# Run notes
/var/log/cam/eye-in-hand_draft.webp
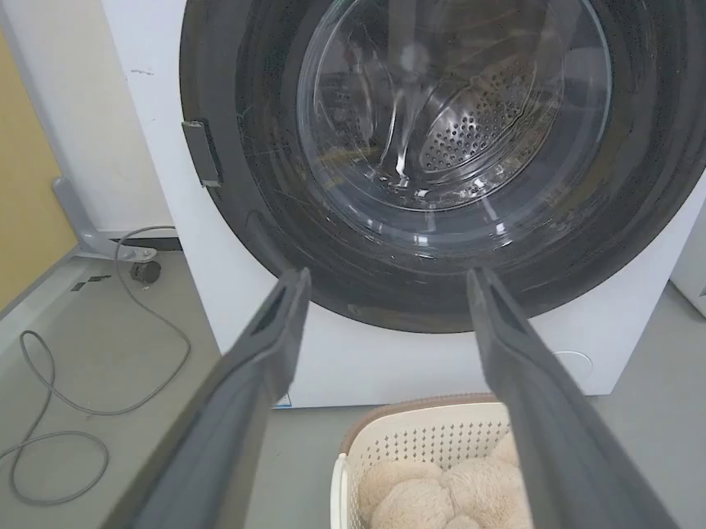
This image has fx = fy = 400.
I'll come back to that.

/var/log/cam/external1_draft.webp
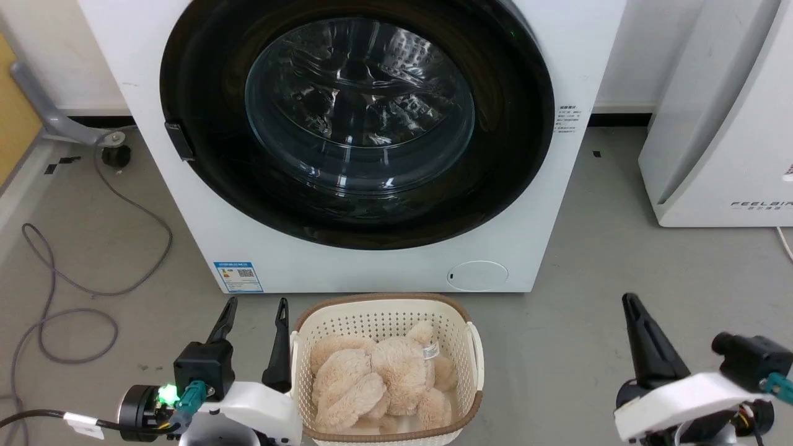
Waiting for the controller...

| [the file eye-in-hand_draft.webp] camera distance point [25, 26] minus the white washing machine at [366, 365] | 23.6 cm |
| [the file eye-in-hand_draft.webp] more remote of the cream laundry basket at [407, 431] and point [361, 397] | point [361, 397] |
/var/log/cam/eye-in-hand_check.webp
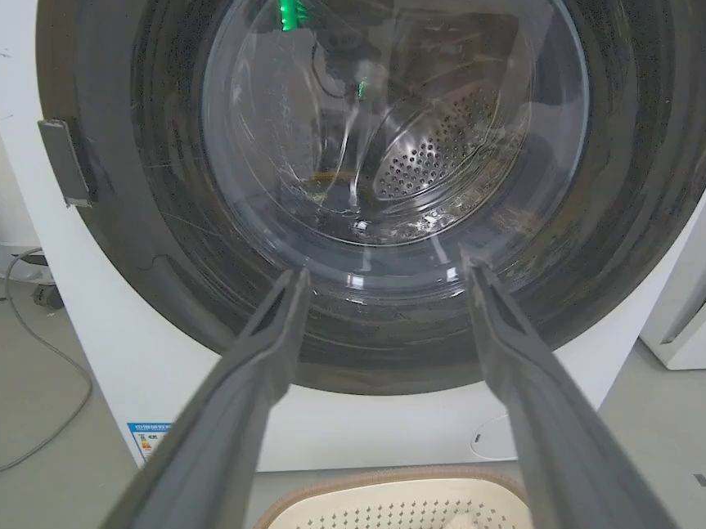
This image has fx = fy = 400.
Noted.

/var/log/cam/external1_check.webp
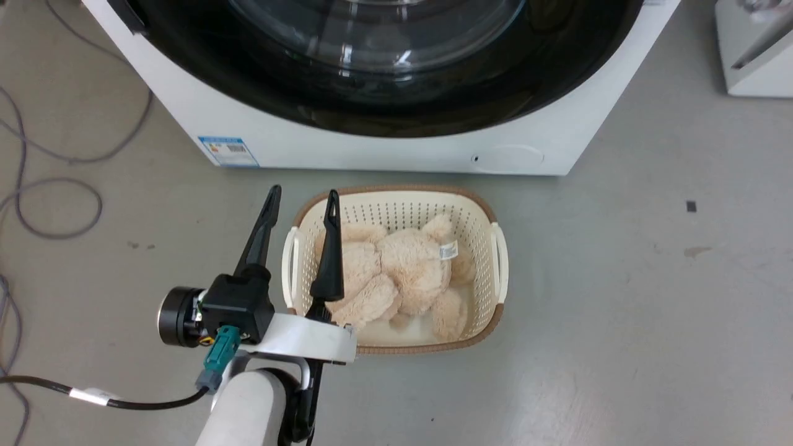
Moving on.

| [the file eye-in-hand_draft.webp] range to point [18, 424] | 73.3 cm |
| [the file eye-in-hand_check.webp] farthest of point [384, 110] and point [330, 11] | point [384, 110] |
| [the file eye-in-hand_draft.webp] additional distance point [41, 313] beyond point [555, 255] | 55.7 cm |
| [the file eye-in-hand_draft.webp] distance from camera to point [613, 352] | 55.7 cm |
